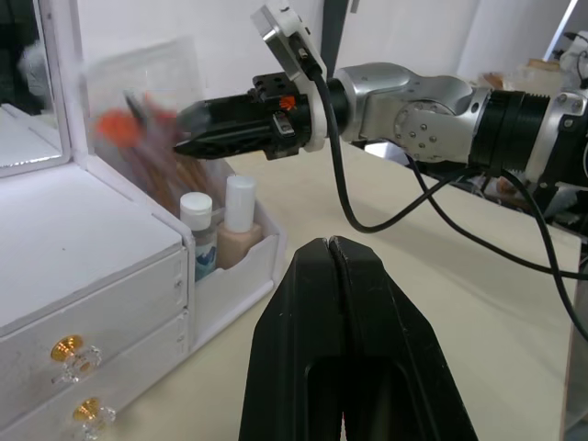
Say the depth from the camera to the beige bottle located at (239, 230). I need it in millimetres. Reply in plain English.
Looks like 304 mm.

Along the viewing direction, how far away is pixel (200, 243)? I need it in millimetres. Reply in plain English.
About 271 mm.

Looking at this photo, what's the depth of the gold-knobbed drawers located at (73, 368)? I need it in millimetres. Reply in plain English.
Approximately 184 mm.

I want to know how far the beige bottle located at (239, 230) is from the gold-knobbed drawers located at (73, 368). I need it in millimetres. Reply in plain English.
Close to 154 mm.

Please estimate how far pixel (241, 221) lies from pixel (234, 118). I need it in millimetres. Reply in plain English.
Straight line: 82 mm.

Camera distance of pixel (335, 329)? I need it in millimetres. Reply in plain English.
62 mm or so.

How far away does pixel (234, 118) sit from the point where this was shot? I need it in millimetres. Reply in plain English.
Pixel (234, 118) sits about 279 mm away.

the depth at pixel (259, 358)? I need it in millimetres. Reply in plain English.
Its depth is about 61 mm.

